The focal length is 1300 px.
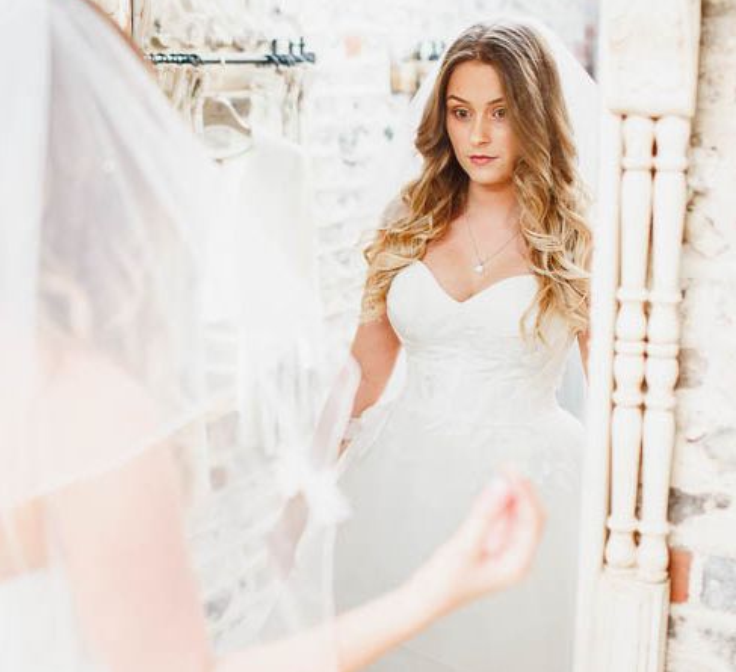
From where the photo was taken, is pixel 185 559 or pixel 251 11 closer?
pixel 185 559

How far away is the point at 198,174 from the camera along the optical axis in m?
1.41

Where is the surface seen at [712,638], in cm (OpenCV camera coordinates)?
(47, 41, 177)

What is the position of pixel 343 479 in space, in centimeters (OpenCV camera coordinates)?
(-4, 21, 193)

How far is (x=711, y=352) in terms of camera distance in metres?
1.72

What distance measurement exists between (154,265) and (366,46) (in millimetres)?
633

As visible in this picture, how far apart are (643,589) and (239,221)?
741 mm

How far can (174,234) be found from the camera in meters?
1.37

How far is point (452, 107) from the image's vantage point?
1790mm

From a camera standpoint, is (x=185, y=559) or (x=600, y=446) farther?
(x=600, y=446)

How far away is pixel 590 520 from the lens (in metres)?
1.78

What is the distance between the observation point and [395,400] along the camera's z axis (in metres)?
1.88

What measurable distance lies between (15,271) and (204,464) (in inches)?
12.2

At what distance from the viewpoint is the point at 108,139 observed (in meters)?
1.35

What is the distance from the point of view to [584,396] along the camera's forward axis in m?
1.77

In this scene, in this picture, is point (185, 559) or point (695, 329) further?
point (695, 329)

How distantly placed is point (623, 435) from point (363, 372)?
0.39 metres

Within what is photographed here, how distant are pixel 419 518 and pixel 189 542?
60 cm

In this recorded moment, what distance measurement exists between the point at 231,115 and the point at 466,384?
57cm

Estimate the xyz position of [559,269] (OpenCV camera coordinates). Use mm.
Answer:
(262, -91, 1765)

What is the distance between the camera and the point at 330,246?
192cm
